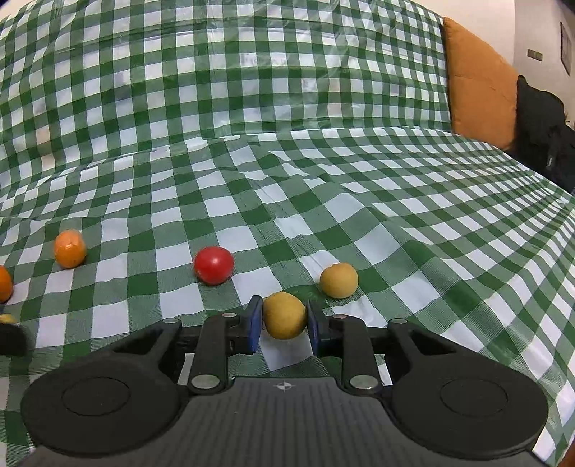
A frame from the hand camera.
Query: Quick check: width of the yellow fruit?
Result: 2.9cm.
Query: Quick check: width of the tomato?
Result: 3.1cm.
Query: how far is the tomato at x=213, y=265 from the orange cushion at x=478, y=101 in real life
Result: 86.0cm.
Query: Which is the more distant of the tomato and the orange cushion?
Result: The orange cushion.
